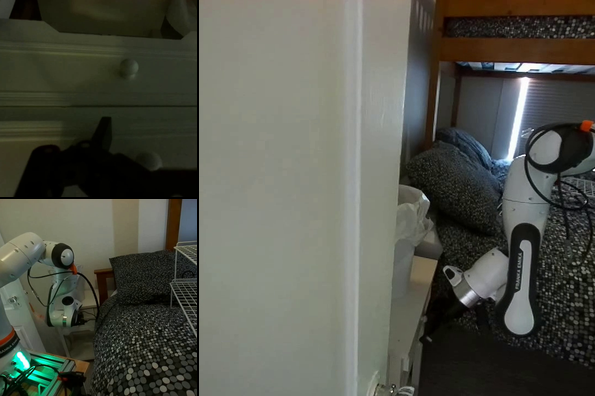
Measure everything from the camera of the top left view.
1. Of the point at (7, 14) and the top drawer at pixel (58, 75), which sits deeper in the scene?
The point at (7, 14) is further away.
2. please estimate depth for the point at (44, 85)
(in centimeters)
Roughly 19.4 centimeters from the viewpoint.
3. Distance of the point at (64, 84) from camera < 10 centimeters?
No
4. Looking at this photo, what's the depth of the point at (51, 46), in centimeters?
Looks like 21.8 centimeters.
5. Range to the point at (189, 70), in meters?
Its depth is about 0.214 meters.
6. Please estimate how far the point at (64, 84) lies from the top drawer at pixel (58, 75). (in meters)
Estimated: 0.013 meters.
